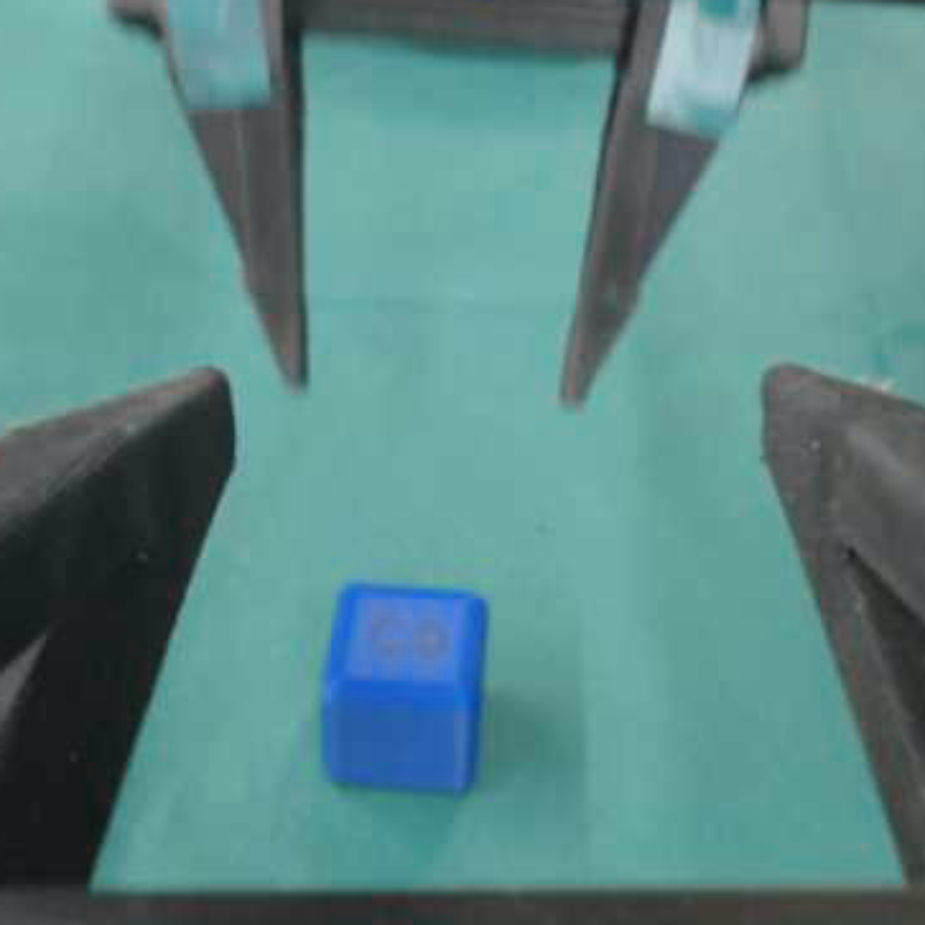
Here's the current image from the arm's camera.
- Test: the blue block width greater than 6cm? Answer yes or no.
- No.
- Say the depth of the blue block.
- 40.1cm.
